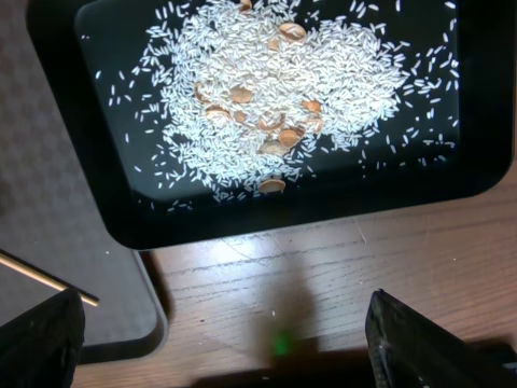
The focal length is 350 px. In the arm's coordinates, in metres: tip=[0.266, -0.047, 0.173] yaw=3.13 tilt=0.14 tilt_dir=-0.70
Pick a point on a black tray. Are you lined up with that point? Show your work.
Black tray: at (351, 190)
Spot straight below the gripper: (248, 158)
Offset right in the image ≈ 0.078 m
Offset up in the image ≈ -0.021 m
Image right, in the arm's axes = (cos(yaw), sin(yaw)) = (cos(3.13), sin(3.13)) = (-1.000, 0.012)
Image up, in the arm's axes = (-sin(yaw), cos(yaw)) = (-0.012, -1.000)
Move = offset right · image right + offset up · image up = 0.078 · (-1.000, 0.012) + (-0.021) · (-0.012, -1.000) = (-0.078, 0.022) m
Goal = tip + move = (0.266, -0.047) + (-0.078, 0.022) = (0.188, -0.025) m
Length of the move = √((-0.078)² + 0.022²) = 0.081 m
Lined up (within 0.02 m)? 0.081 ≥ 0.02, so no
